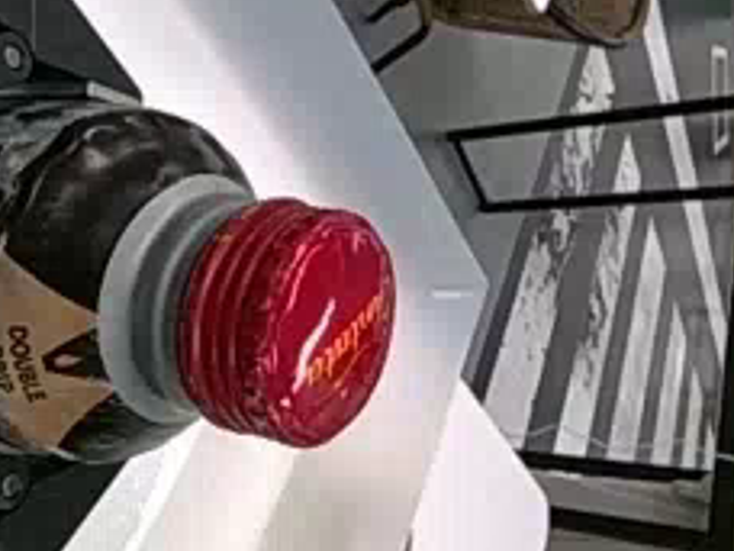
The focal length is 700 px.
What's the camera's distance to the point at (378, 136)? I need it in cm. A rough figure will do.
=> Looks like 40 centimetres.
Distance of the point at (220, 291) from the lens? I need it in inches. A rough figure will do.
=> It's roughly 4 inches from the lens.
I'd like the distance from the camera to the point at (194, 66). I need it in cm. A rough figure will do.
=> About 34 centimetres from the camera.
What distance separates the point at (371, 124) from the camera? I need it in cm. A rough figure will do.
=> I'd say 39 centimetres.
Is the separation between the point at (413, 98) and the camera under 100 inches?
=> Yes
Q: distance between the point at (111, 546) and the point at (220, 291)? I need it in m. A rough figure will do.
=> Looks like 0.24 metres.
